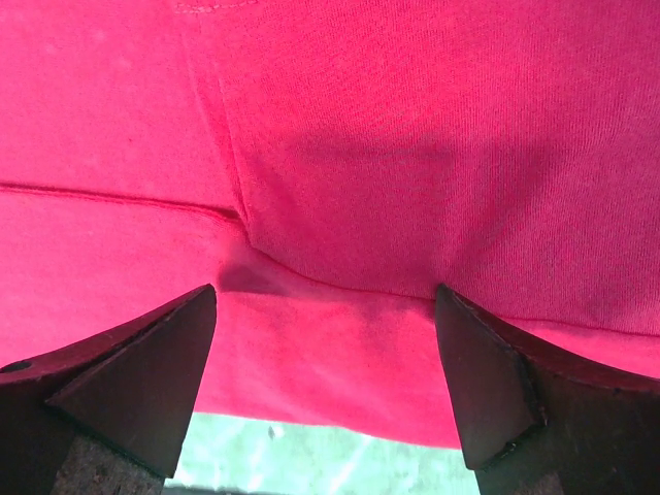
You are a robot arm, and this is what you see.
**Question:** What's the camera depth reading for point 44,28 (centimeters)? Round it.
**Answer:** 11

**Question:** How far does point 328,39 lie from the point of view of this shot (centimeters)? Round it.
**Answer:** 10

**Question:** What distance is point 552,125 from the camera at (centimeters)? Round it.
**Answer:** 11

